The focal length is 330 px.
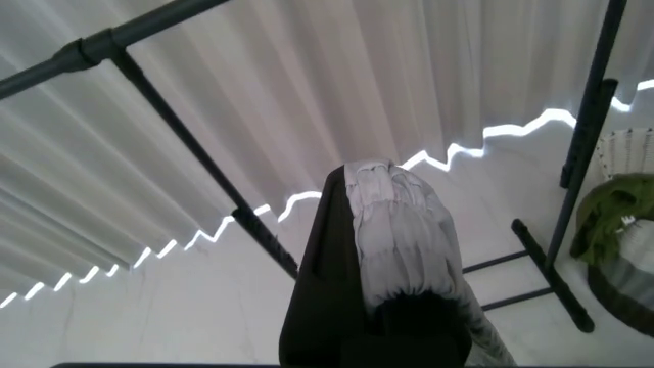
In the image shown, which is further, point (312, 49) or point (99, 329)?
point (99, 329)

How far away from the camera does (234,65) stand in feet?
3.74

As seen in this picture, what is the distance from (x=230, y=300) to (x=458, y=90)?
130.0cm

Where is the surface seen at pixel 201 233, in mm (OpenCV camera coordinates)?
(-653, 245, 1737)

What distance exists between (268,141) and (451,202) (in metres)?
0.81

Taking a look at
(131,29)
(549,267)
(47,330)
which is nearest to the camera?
(131,29)

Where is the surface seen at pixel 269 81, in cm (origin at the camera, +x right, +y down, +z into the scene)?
(-20.6, -38.3, 119.8)

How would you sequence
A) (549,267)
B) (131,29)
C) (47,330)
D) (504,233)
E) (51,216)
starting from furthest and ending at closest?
(47,330) → (51,216) → (504,233) → (549,267) → (131,29)

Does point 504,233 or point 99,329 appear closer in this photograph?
point 504,233

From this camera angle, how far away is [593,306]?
1.00 m

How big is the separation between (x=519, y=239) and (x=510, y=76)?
635mm

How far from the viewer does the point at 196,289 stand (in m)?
1.55

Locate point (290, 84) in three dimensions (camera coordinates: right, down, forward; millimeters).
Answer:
(-131, -378, 1218)

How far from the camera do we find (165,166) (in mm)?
1425

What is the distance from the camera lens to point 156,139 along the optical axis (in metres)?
1.32

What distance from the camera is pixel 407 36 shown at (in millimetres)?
1128

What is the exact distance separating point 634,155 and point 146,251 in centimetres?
204.2

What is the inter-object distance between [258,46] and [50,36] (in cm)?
62.4

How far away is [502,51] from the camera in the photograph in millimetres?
1214

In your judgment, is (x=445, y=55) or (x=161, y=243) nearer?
(x=445, y=55)

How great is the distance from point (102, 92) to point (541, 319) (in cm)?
164.4

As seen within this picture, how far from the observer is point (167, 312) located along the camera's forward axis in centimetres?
153.0

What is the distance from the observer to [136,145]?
132.2 cm
